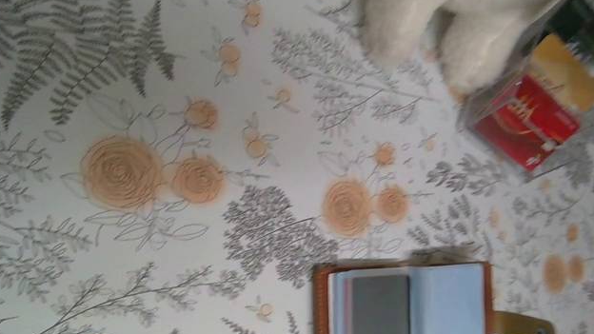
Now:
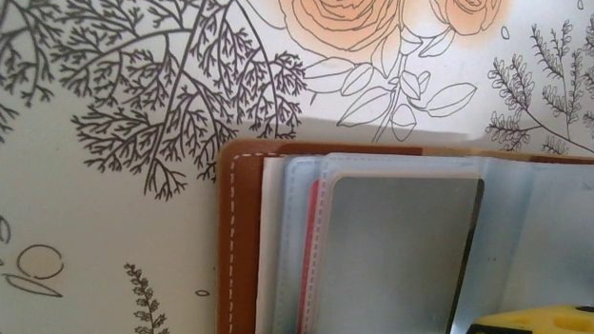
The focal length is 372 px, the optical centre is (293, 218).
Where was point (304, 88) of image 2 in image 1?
[338, 249]
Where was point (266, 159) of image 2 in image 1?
[329, 274]
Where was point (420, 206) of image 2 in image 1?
[385, 287]
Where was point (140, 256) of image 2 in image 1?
[291, 308]
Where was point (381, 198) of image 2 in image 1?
[369, 284]
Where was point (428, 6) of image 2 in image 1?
[377, 216]
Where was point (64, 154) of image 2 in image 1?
[273, 276]
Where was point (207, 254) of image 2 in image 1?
[311, 308]
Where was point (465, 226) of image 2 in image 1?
[406, 294]
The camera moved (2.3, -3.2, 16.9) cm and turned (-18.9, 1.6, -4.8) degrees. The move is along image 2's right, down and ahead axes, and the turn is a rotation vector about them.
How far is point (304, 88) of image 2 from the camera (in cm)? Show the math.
In image 1: (338, 249)
Lens distortion: small
With the camera's turn undone = (338, 249) rotated by (18.9, -1.6, 4.8) degrees = (331, 128)
Parallax in y = 128 − 88 = 40 px
Pixels from centre = 128 − 218 = -90 px
Depth = (focal length × move down − pixels from centre × move ahead) ÷ parallax = (372 × (-3.2) − (-90) × 16.9) ÷ 40 = (-1190.4 − (-1521)) ÷ 40 = 330.6 ÷ 40 = 8.3 cm
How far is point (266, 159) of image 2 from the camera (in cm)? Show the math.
In image 1: (329, 274)
Lens distortion: small
With the camera's turn undone = (329, 274) rotated by (18.9, -1.6, 4.8) degrees = (319, 153)
Parallax in x = 319 − 266 = 53 px
Pixels from centre = 319 − 293 = 26 px
Depth = (focal length × move right − pixels from centre × move ahead) ÷ parallax = (372 × 2.3 − 26 × 16.9) ÷ 53 = (855.6 − 439.4) ÷ 53 = 416.2 ÷ 53 = 7.9 cm
